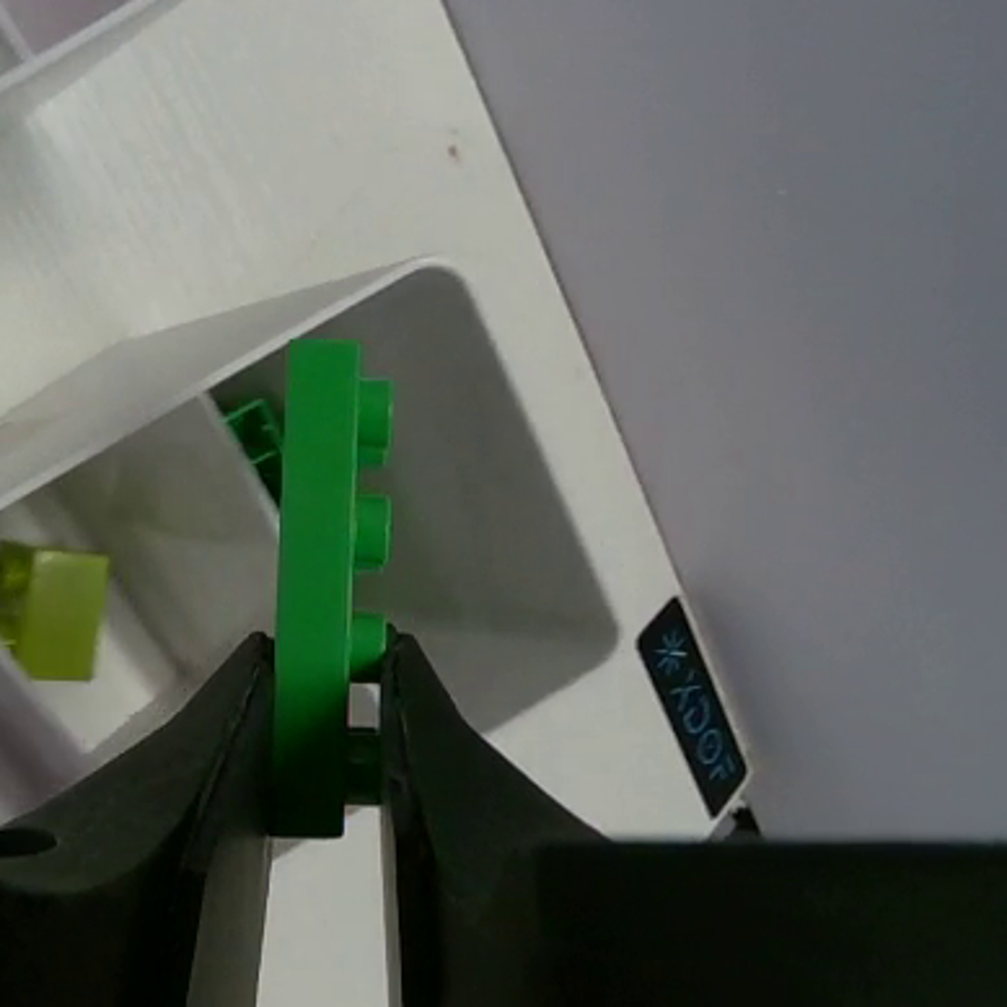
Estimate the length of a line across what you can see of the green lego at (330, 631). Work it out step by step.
True span ≈ 6.1 cm
Edge pixels: (325, 833), (339, 341)
Span in pixels = √((339 - 325)² + (833 - 341)²) = 492 px
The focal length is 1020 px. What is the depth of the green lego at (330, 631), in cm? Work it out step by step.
Distance from the camera = focal length · true span / span in pixels = 1020 · 6.1 / 492 = 12.6 cm
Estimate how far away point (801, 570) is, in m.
0.388
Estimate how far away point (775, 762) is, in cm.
47.3
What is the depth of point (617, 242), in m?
0.355
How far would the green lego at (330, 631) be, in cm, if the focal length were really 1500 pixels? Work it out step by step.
Distance from the camera = focal length · true span / span in pixels = 1500 · 6.1 / 492 = 18.6 cm
